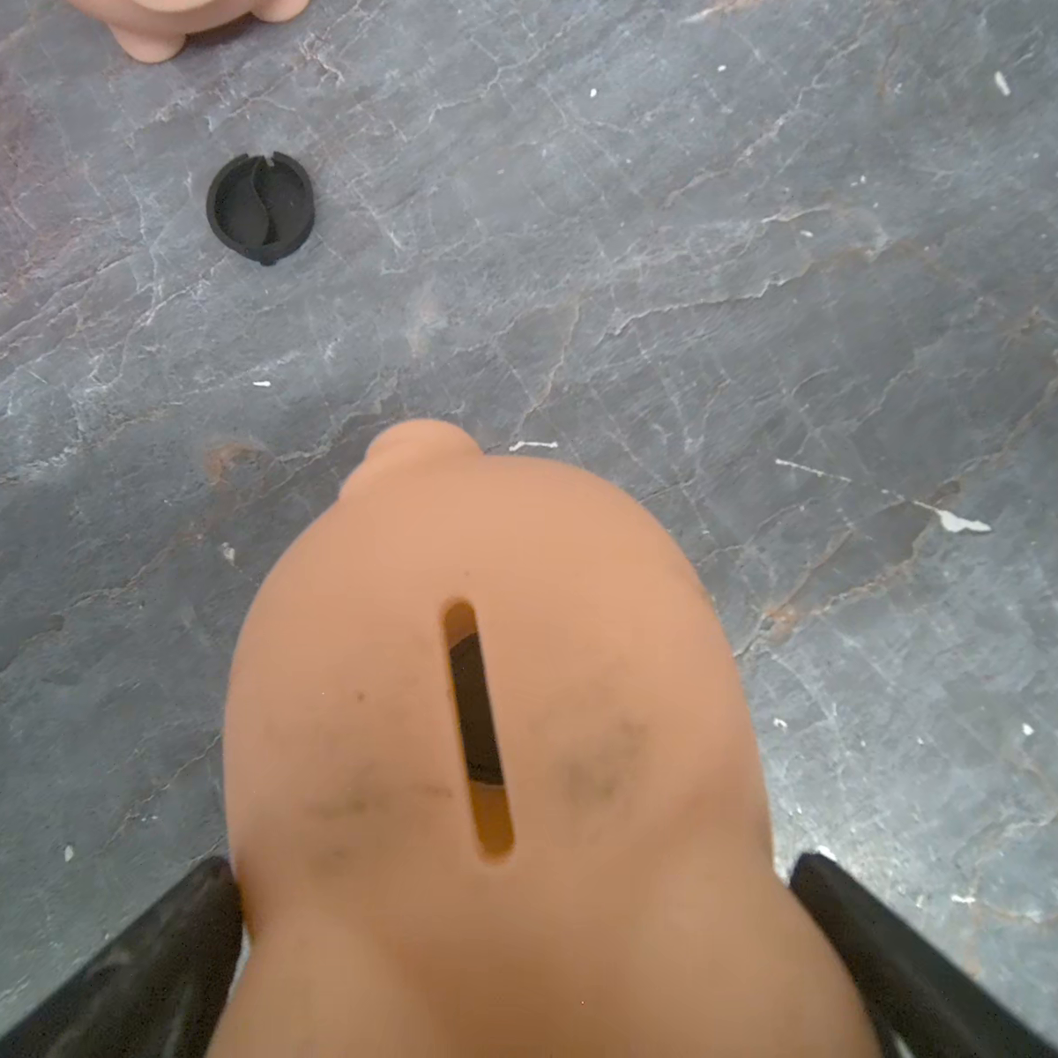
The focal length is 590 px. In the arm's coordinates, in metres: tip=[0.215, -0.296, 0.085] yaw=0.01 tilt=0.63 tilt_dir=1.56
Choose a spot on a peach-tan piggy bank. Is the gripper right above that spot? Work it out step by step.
Peach-tan piggy bank: pixel (495, 733)
Spot straight below the gripper: (511, 869)
Gap right in the picture ~ -0.002 m
Gap up in the picture ~ 0.022 m
Picture right, in the arm's axes = (cos(yaw), sin(yaw)) = (cos(0.01), sin(0.01)) = (1.000, 0.010)
Picture up, in the arm's axes = (-sin(yaw), cos(yaw)) = (-0.010, 1.000)
Move = gap right * picture right + gap up * picture up = -0.002 * (1.000, 0.010) + 0.022 * (-0.010, 1.000) = (-0.002, 0.022) m
Target = tip + move = (0.215, -0.296) + (-0.002, 0.022) = (0.213, -0.274) m
Length of the move = sqrt((-0.002)**2 + 0.022**2) = 0.022 m
Lined up (within 0.02 m)? 0.022 >= 0.02, so no
